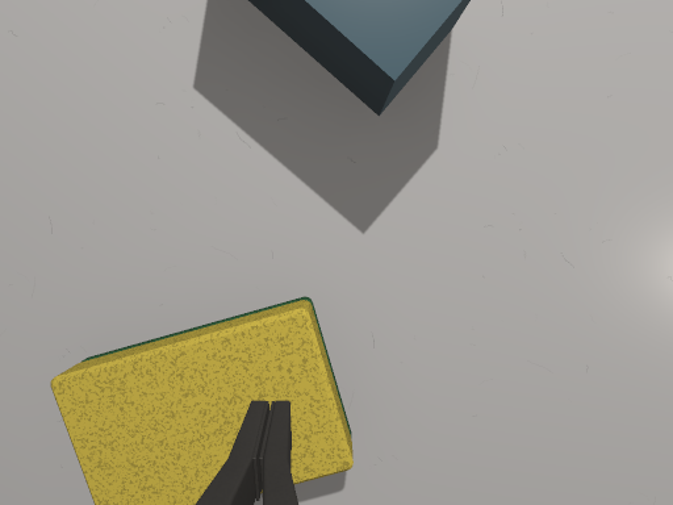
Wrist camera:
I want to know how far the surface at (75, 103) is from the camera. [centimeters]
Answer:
Around 17.7 cm.
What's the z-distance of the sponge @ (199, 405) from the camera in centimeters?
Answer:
Around 16.5 cm.
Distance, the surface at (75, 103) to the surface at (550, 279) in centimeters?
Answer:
Around 22.1 cm.
